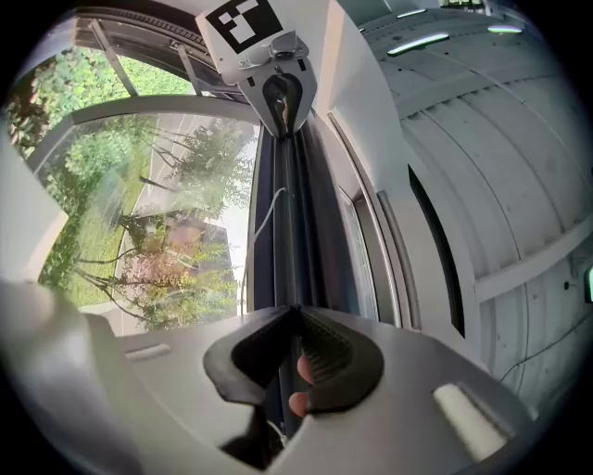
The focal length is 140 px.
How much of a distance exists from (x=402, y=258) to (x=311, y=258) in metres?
0.68

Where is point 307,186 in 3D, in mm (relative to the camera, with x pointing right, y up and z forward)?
(13, 57, 153)

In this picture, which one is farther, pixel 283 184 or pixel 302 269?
pixel 283 184

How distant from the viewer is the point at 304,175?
0.16 meters

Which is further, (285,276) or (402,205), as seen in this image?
(402,205)

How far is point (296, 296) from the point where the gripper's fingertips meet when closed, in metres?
0.01

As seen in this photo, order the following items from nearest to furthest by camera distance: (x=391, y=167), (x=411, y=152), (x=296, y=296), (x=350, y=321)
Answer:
1. (x=350, y=321)
2. (x=296, y=296)
3. (x=391, y=167)
4. (x=411, y=152)

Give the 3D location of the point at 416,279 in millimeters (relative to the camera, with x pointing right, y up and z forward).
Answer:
(567, -197, 530)

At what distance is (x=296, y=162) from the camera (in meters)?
0.16

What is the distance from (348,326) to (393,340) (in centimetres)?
2.6

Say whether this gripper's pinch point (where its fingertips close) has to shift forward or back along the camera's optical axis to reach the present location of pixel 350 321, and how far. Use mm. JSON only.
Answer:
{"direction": "back", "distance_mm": 32}

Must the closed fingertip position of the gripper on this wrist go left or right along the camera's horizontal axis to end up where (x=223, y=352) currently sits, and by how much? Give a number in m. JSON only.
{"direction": "left", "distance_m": 0.024}

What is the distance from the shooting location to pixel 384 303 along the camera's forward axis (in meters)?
0.58

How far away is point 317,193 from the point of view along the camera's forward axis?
14.8cm

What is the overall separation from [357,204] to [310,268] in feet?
2.64

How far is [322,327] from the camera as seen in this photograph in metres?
0.08

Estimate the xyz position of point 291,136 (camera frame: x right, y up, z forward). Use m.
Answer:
(-0.007, 0.146, 0.178)

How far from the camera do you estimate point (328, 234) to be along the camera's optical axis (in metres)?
0.13

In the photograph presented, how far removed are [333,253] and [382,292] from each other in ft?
2.18

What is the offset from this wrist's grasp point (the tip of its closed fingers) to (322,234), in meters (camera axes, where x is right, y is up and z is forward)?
(0.033, 0.057, 0.027)

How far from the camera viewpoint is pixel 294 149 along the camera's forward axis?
0.17 metres

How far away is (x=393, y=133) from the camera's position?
0.40 m

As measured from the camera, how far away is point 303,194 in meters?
0.15

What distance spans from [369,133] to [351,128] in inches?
2.91

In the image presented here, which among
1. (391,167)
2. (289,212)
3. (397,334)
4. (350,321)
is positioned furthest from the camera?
(391,167)

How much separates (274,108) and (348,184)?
23.67 inches

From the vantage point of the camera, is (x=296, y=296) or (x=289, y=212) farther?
(x=289, y=212)
